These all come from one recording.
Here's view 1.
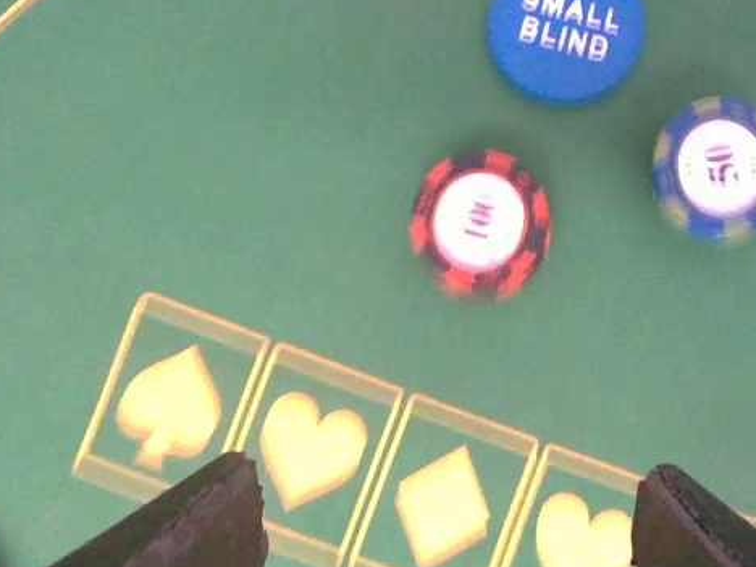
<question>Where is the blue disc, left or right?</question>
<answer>Right.</answer>
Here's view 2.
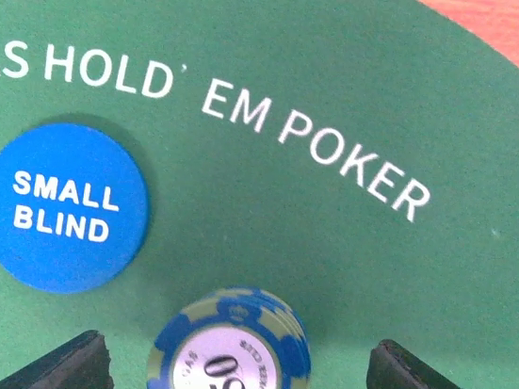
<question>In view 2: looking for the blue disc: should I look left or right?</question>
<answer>Left.</answer>
